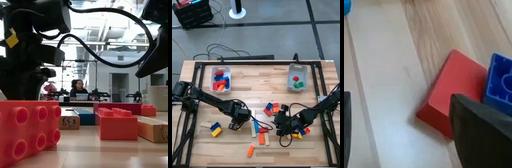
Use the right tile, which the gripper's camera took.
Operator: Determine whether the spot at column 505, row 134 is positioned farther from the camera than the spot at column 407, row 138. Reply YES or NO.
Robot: NO
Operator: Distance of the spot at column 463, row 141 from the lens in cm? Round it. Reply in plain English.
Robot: Its depth is about 10 cm.
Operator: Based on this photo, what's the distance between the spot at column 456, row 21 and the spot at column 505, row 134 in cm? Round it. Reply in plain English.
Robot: 17 cm
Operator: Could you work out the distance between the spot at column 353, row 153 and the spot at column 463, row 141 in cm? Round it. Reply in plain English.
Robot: It comes to 10 cm.
